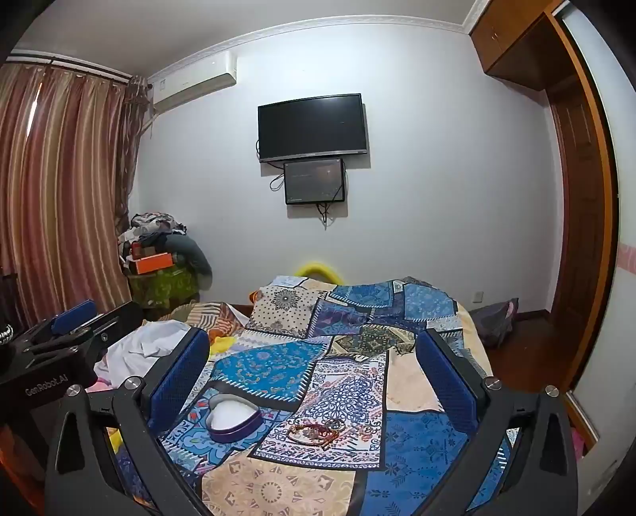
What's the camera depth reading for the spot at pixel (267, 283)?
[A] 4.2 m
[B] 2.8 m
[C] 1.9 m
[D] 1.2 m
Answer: C
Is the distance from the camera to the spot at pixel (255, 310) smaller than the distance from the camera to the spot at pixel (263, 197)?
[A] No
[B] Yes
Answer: B
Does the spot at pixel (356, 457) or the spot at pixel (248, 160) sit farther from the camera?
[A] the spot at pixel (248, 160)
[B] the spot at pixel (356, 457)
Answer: A
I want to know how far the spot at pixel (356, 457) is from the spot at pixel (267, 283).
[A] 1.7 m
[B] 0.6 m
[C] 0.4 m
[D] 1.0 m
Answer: A
